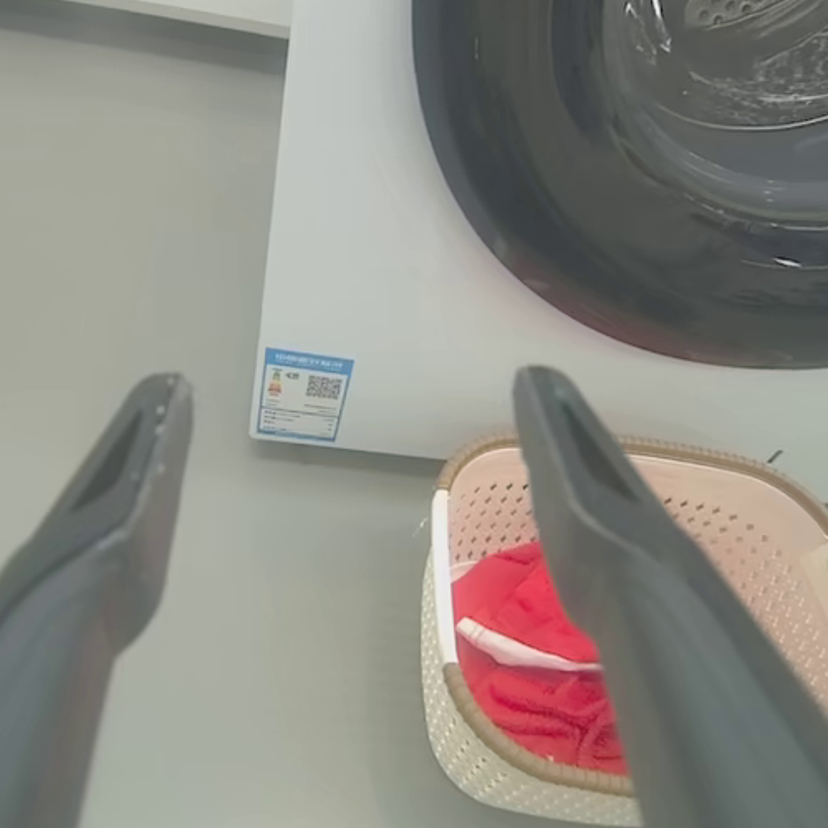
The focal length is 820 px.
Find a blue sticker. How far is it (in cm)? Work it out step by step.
Pixel: (302, 393)
Edge pixels: (258, 391), (345, 404)
Apparent size = sqrt((345 - 258)^2 + (404 - 391)^2) = 88 px
Actual size: about 7.1 cm
Depth = focal length * actual size / apparent size = 820 * 7.1 / 88 = 66.2 cm
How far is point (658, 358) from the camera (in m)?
0.613
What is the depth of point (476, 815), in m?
0.551
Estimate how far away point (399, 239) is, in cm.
53.3
